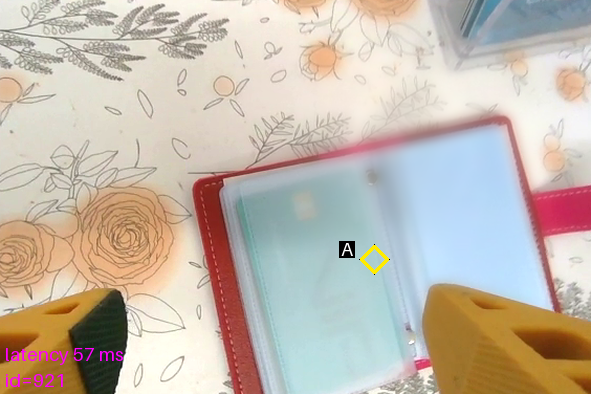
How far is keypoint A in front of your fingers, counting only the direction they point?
Approx. 7.2 cm.

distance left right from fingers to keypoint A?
For keypoint A: 4.4 cm to the right.

